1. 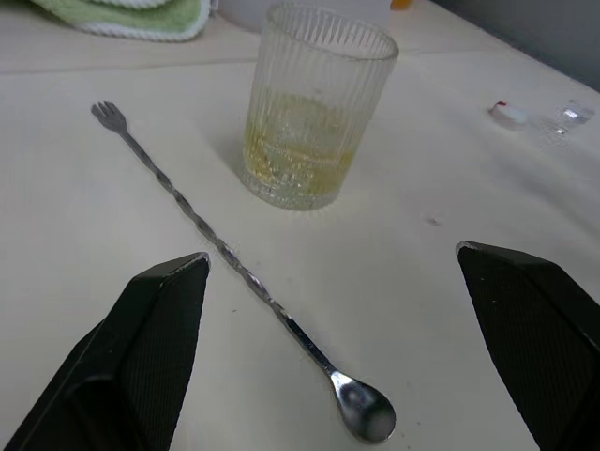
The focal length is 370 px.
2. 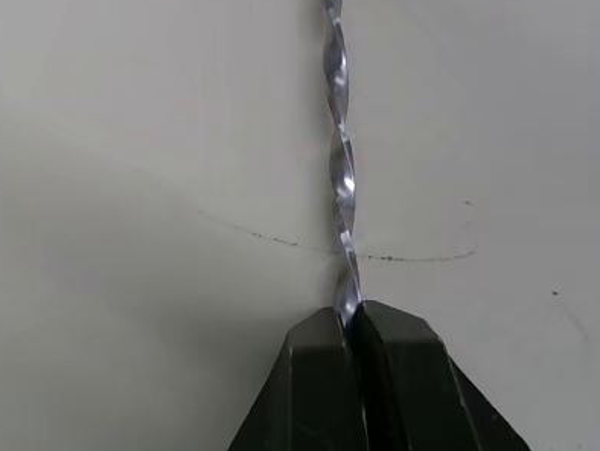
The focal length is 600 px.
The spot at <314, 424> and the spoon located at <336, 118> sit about 60 mm from each other.
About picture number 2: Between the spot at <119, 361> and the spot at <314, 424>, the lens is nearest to the spot at <314, 424>.
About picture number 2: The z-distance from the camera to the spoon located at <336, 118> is 108 mm.
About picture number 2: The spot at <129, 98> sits 111 mm from the camera.
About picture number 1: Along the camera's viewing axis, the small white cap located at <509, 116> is 385 mm out.
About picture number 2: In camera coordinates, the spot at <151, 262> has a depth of 102 mm.
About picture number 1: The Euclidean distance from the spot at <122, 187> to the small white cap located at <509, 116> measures 376 mm.
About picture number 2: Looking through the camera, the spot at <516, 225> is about 103 mm away.
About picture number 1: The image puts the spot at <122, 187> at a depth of 206 mm.
